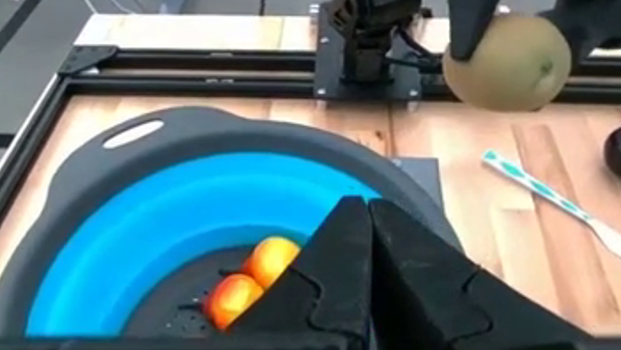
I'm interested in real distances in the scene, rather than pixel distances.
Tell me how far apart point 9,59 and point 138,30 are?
1.713 meters

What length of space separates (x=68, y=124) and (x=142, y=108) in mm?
85

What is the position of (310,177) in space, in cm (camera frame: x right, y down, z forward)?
(0.0, 0.1, 30.9)

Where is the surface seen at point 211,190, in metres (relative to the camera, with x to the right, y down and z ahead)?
(-0.054, 0.008, 0.315)

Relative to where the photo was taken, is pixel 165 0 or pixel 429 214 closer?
pixel 429 214

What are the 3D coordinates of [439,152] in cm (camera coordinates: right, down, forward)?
(14.0, -2.5, 62.2)

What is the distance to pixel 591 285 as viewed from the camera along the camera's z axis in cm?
50.8

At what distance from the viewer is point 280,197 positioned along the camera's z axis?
318 mm

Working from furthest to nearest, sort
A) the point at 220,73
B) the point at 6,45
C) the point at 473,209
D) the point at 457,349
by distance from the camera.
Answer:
the point at 6,45 > the point at 220,73 > the point at 473,209 > the point at 457,349

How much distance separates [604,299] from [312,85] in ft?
1.232

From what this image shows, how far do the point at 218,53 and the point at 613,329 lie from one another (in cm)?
52.7

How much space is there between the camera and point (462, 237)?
544mm

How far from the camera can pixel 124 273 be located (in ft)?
0.993

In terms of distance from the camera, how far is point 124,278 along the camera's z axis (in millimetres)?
303

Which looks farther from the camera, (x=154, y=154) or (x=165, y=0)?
(x=165, y=0)

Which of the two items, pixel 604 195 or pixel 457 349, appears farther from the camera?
pixel 604 195

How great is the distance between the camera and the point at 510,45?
0.265 m

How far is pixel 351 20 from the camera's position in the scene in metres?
0.616

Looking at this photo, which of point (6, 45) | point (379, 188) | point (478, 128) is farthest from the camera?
point (6, 45)

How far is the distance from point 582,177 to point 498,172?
8.8 cm

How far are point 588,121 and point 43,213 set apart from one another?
59.5 cm

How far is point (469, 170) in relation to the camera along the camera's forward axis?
0.603 m

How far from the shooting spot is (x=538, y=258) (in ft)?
1.729
